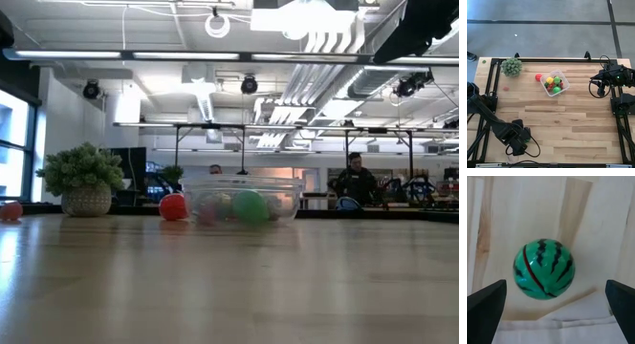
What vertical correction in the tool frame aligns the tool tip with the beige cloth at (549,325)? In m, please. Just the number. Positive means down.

0.093

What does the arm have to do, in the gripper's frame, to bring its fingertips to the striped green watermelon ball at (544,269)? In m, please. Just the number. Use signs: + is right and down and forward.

(-0.011, -0.005, 0.021)

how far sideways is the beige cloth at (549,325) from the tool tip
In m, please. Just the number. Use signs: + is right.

-0.006

